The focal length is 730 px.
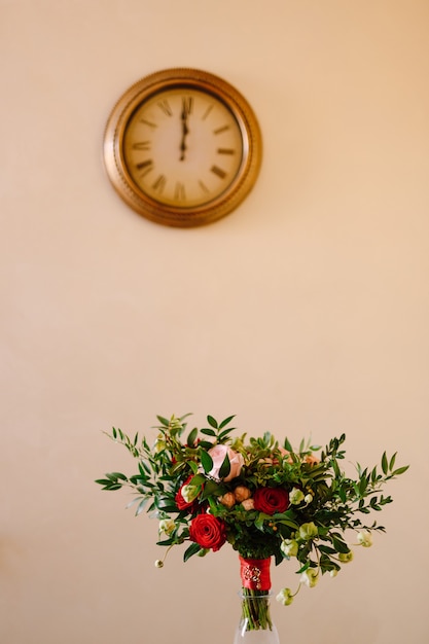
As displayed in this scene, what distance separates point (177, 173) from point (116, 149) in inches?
8.8

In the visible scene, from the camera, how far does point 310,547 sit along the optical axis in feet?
4.27

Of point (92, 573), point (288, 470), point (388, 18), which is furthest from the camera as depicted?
point (388, 18)

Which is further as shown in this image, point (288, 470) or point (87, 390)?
point (87, 390)

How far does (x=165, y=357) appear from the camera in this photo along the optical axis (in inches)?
97.0

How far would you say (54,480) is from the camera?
235 centimetres

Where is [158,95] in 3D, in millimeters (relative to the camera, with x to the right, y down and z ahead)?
(-190, -775, 2504)

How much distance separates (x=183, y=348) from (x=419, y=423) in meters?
0.90

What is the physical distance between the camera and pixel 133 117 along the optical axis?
2.47m

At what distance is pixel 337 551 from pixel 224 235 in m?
1.41

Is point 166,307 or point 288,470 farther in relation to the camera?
point 166,307

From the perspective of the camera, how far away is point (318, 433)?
100 inches

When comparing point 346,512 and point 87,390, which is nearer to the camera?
point 346,512

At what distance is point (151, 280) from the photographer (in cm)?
248

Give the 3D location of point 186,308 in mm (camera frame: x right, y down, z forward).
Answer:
(-95, -47, 2500)

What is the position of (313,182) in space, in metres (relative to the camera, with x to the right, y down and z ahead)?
(0.35, -0.50, 2.63)

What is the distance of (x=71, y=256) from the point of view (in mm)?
2432

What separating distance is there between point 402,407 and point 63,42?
68.3 inches

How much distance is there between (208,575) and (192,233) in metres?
1.15

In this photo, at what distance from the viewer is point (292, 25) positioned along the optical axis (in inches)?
105

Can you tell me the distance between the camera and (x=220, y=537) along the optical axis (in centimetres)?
131

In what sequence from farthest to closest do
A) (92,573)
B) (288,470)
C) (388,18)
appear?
(388,18) > (92,573) > (288,470)

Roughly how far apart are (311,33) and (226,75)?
0.37m
